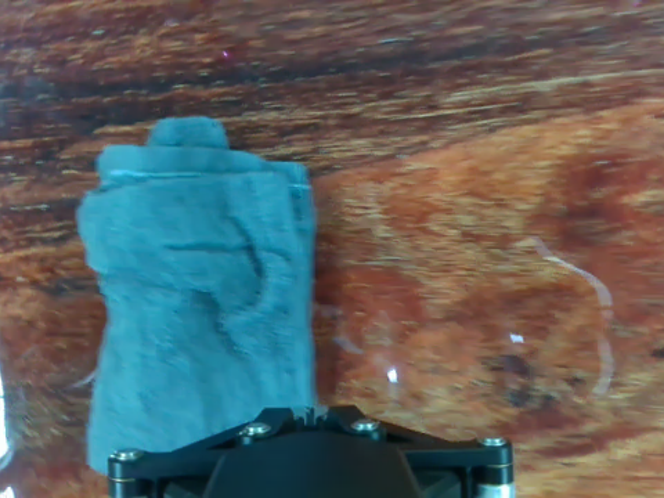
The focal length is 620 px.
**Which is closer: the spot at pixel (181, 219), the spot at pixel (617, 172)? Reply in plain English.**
Out of the spot at pixel (181, 219) and the spot at pixel (617, 172), closest to the camera is the spot at pixel (181, 219).

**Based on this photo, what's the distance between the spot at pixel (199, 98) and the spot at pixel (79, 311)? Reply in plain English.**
The distance of the spot at pixel (199, 98) from the spot at pixel (79, 311) is about 0.141 m.

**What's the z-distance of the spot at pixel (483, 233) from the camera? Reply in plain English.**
The distance between the lens and the spot at pixel (483, 233) is 0.361 m.

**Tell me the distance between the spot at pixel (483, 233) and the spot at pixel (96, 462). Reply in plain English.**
The distance from the spot at pixel (483, 233) to the spot at pixel (96, 462) is 0.249 m.

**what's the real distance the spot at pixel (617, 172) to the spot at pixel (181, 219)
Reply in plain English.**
distance from the spot at pixel (617, 172) to the spot at pixel (181, 219) is roughly 0.243 m

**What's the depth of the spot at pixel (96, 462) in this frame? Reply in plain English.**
The spot at pixel (96, 462) is at a depth of 0.334 m.

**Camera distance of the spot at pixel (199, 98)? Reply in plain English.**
The spot at pixel (199, 98) is at a depth of 0.350 m.

